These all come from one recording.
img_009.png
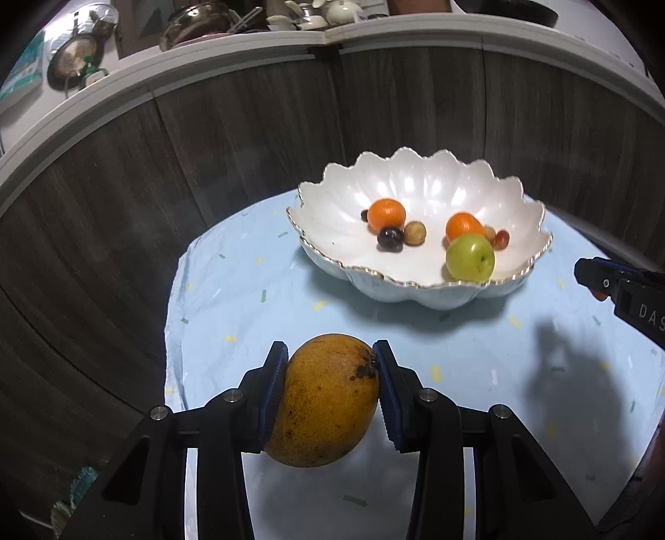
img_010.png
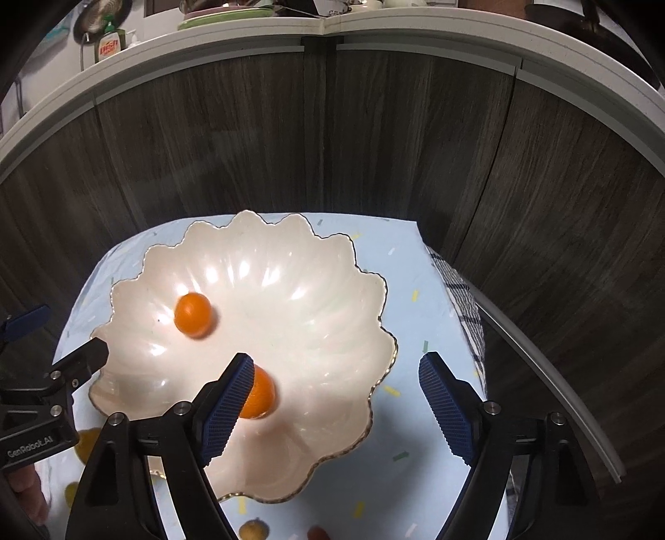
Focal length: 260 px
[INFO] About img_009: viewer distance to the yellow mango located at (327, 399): 88 millimetres
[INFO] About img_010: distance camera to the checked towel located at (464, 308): 278 millimetres
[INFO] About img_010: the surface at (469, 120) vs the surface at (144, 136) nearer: the surface at (469, 120)
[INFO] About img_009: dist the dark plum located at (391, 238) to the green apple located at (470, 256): 88 millimetres
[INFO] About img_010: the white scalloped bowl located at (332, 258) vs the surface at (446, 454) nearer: the surface at (446, 454)
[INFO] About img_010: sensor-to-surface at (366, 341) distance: 203 millimetres
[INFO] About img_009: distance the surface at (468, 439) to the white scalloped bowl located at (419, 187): 346 millimetres
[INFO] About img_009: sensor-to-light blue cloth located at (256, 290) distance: 269 millimetres
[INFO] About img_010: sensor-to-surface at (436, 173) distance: 328 millimetres
